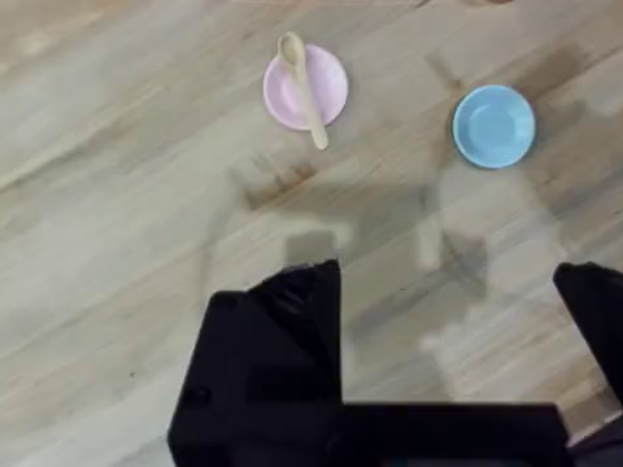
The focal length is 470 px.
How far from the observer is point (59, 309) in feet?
1.53

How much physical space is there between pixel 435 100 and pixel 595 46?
0.17 metres

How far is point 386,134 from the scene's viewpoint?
1.500 feet

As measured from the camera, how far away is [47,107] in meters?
0.46

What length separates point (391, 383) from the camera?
1.501ft

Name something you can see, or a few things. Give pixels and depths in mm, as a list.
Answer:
- pink plate (334,79): 448 mm
- wooden spoon (306,90): 444 mm

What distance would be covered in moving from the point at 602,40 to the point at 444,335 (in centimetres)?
33.0

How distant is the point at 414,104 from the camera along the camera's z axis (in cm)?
45.6

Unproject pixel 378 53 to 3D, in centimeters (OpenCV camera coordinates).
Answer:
(6.5, -17.4, 45.6)

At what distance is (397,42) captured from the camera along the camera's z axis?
0.46m

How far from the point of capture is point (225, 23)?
0.46 metres

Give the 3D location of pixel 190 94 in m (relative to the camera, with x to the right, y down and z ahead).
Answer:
(-0.115, -0.133, 0.460)

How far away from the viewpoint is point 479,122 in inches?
17.75

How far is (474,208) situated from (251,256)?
223mm

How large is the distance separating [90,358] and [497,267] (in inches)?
15.89
